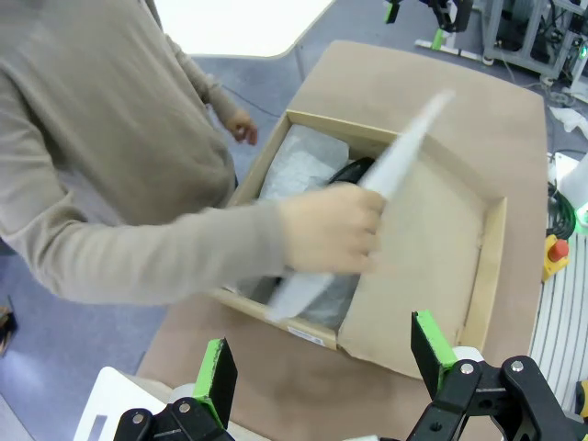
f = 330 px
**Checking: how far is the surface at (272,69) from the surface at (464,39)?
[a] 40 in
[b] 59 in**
b

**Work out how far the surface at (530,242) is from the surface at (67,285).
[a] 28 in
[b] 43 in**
a

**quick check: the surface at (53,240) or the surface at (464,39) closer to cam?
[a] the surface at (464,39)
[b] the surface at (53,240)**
b

